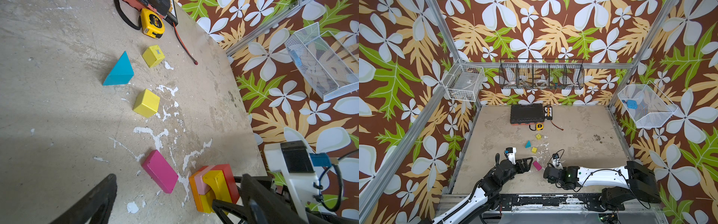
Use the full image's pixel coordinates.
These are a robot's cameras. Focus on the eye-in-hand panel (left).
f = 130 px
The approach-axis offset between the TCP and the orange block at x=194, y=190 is 9 cm.
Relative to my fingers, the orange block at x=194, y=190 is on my right.
